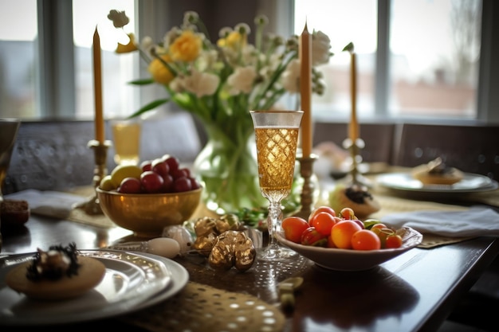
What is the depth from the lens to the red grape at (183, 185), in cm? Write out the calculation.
Edge pixels: (173, 184), (192, 184)
True span parallel to the image plane ≈ 4.2 cm
Apparent span = 192 − 173 = 19 px
Focal length ≈ 550 px
Depth = focal length × true span / apparent span = 550 × 4.2 / 19 = 121.6 cm
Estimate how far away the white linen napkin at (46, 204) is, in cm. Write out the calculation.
Edge pixels: (4, 196), (74, 206)
True span parallel to the image plane ≈ 20.3 cm
Apparent span = √((74 − 4)² + (206 − 196)²) = 71 px
Depth = focal length × true span / apparent span = 550 × 20.3 / 71 = 157.3 cm
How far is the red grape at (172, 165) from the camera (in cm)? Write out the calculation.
Edge pixels: (168, 155), (175, 171)
True span parallel to the image plane ≈ 3.7 cm
Apparent span = √((175 − 168)² + (171 − 155)²) = 17 px
Depth = focal length × true span / apparent span = 550 × 3.7 / 17 = 119.7 cm
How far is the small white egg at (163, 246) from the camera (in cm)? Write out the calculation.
Edge pixels: (147, 241), (180, 251)
True span parallel to the image plane ≈ 6.4 cm
Apparent span = √((180 − 147)² + (251 − 241)²) = 34 px
Depth = focal length × true span / apparent span = 550 × 6.4 / 34 = 103.5 cm
